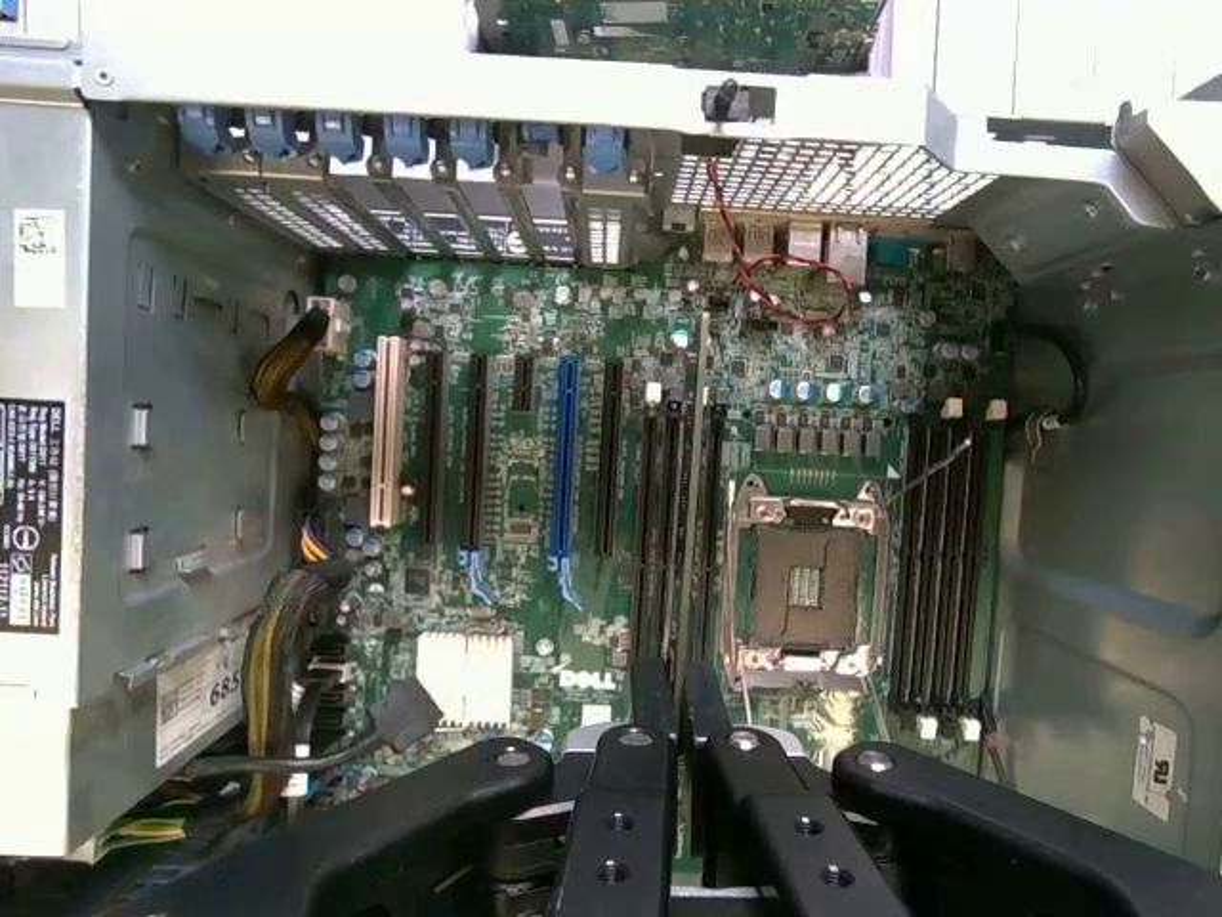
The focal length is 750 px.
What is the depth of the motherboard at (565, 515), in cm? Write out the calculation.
True size ~ 31.2 cm
Opposite edges: (316, 528), (996, 493)
Size in pixels = sqrt((996 - 316)**2 + (528 - 493)**2) = 681 px
Depth = focal length * true size / size in pixels = 750 * 31.2 / 681 = 34.4 cm
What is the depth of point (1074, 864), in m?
0.078
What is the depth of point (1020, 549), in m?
0.344
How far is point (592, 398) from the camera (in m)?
0.348
